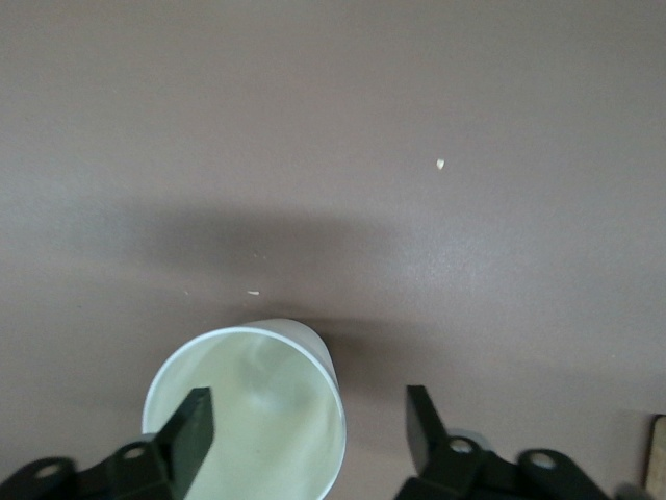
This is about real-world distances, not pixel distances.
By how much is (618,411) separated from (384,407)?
127 millimetres

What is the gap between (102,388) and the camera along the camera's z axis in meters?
0.23

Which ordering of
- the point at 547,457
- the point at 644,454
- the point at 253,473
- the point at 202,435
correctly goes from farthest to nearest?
the point at 644,454 > the point at 253,473 > the point at 202,435 > the point at 547,457

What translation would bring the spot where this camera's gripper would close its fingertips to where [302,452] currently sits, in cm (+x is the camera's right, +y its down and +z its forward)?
(-0.4, 3.1, 1.7)

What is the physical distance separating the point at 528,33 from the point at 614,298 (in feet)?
0.50

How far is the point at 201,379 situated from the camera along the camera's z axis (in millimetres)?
185

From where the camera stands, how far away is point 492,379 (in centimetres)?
22.0

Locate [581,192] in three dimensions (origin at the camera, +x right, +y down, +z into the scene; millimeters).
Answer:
(134, -32, 218)

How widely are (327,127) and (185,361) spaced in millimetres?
142

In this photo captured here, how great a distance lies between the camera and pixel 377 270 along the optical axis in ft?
0.73

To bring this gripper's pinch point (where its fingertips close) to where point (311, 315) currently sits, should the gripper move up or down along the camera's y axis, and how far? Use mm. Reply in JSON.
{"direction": "up", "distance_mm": 24}

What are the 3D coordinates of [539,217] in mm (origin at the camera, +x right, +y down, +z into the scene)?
(112, -19, 219)

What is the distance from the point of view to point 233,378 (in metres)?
0.22

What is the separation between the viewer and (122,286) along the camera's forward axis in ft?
0.76

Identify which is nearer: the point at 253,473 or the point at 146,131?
the point at 253,473

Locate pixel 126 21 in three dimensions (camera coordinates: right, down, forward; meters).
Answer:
(-0.121, -0.134, 0.232)

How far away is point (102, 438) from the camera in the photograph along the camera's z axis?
23.1 cm

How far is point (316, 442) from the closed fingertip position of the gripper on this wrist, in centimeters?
3.4

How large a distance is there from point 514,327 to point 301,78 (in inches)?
7.17

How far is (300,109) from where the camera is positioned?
22.6cm

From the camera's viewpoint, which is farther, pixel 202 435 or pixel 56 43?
pixel 56 43

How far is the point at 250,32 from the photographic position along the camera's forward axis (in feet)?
0.75

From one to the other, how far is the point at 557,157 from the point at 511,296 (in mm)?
80

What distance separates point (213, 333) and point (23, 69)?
21.4 centimetres

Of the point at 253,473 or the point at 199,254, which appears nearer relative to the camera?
the point at 253,473

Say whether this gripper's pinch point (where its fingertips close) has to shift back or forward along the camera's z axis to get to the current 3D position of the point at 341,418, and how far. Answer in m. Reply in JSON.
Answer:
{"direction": "back", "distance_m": 0.019}

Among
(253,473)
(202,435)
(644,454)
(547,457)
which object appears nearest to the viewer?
(547,457)
